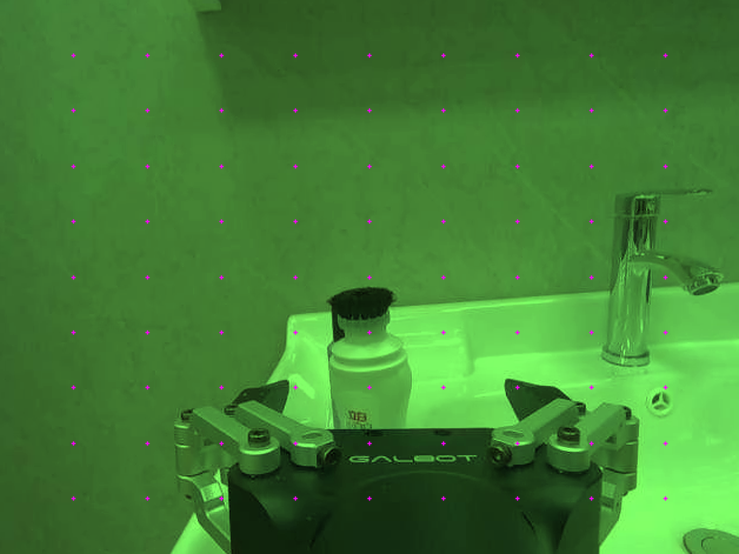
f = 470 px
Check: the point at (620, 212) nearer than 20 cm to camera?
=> no
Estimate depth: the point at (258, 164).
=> 56.9 cm
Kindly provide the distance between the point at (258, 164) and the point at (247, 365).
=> 25.6 cm
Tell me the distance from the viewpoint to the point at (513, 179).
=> 57.4 cm
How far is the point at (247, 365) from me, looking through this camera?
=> 60.4 cm
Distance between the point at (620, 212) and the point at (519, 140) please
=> 14.8 cm
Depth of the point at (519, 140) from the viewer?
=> 56.7 cm
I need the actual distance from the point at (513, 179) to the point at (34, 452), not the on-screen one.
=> 72.2 cm
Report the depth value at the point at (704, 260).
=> 59.5 cm
